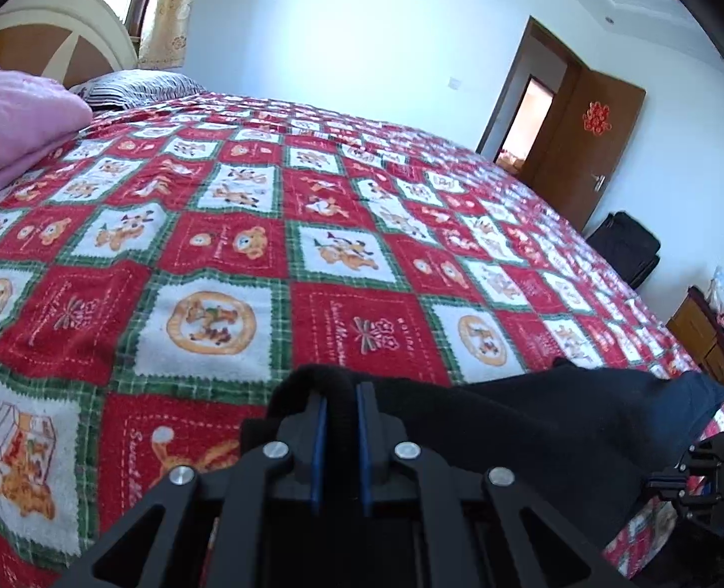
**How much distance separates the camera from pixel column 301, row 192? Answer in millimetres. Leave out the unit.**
339

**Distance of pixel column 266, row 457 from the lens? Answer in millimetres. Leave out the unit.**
65

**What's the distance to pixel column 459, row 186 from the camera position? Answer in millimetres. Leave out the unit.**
612

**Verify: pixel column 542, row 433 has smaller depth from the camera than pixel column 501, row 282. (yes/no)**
yes

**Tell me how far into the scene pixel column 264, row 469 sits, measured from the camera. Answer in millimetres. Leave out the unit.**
61

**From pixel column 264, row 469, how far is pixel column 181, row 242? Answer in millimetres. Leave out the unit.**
196

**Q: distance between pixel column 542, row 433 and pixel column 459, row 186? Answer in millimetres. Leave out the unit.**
574

